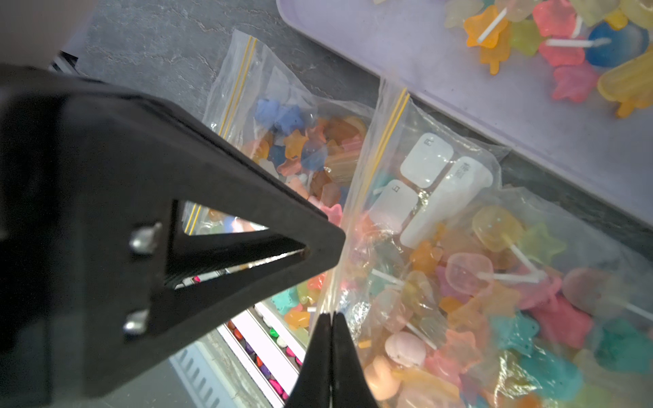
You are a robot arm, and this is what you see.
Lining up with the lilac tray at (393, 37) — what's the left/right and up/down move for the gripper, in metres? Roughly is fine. right 0.05 meters, up 0.11 meters
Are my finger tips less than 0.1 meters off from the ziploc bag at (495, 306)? yes
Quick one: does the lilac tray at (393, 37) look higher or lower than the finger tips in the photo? higher
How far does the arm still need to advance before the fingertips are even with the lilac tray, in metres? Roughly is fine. around 0.13 meters
